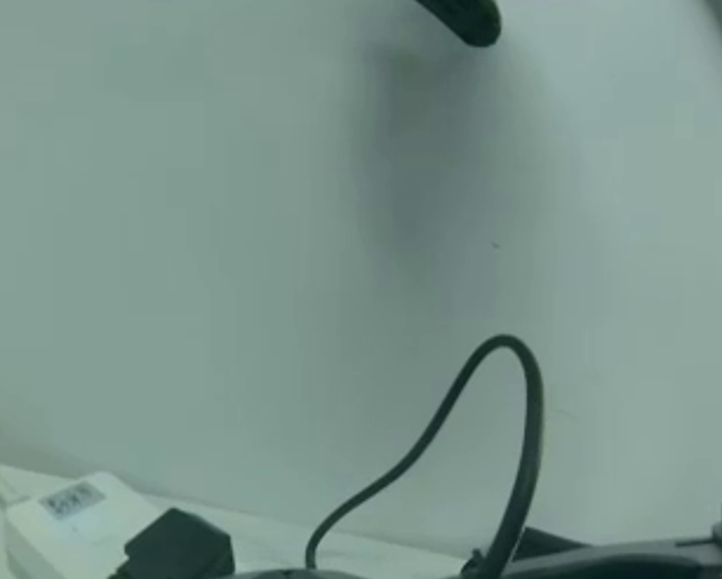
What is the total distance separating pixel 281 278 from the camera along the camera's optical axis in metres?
0.205

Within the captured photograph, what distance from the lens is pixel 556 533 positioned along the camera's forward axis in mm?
322

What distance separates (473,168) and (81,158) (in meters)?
0.246

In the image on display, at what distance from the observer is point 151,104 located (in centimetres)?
17.6

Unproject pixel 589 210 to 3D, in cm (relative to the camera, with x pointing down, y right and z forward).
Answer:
(-7.9, 20.4, 31.9)

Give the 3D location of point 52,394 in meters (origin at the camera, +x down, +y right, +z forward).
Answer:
(0.049, -0.172, 0.147)

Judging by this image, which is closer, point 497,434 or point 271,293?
point 271,293

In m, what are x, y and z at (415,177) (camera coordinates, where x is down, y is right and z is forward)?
(-0.073, 0.036, 0.243)

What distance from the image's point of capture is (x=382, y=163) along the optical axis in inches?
9.16

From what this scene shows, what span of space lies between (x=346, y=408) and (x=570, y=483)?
28.3 cm

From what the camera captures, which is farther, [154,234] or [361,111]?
[361,111]

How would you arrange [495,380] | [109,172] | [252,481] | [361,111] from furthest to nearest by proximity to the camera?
[495,380] > [361,111] > [252,481] > [109,172]

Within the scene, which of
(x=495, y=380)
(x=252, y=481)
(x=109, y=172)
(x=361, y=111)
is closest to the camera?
(x=109, y=172)

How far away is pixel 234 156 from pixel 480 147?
17.2cm

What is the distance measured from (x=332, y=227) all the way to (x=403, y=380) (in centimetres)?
10.9

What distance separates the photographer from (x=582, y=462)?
0.330m

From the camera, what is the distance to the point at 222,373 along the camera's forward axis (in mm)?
189

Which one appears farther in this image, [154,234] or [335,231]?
[335,231]

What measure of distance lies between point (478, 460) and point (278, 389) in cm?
17.9

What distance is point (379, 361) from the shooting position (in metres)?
0.231

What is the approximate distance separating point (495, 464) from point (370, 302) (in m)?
0.180

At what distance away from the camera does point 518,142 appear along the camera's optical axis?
0.283 metres

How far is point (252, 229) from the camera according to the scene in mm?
199
